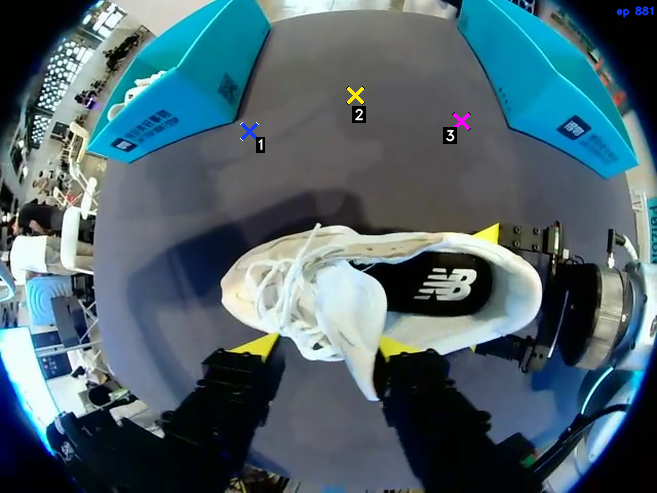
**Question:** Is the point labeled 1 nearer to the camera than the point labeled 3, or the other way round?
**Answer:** point labeled 3

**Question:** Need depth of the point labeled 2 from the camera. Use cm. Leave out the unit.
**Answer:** 23.3

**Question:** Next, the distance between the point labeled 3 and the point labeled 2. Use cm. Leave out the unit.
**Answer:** 14.6

